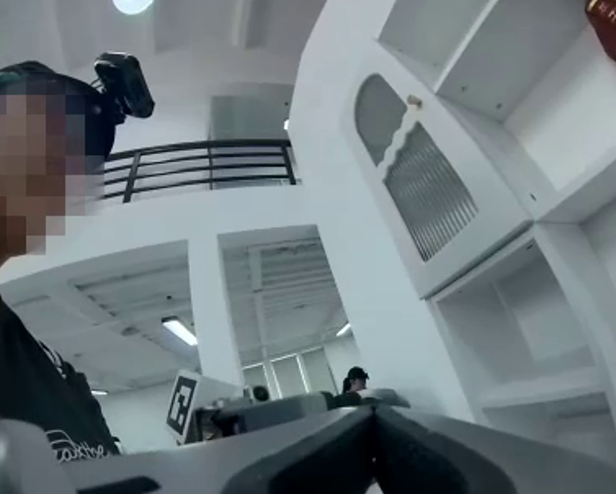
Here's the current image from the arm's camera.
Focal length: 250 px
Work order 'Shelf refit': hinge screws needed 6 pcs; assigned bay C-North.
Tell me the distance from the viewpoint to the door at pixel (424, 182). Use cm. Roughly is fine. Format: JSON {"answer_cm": 46}
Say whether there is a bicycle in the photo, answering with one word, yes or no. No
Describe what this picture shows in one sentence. A low, upward-tilted view from a gripper shows a person with a device mounted on their cap beside white shelving, in a white room with an upper-level railing.
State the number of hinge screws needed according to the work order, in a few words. 6 pcs
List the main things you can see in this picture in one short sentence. A person in a dark cap, a white shelving unit with a cabinet door, a black railing, ceiling lights, a black-and-white marker and dark gripper jaws are in view.
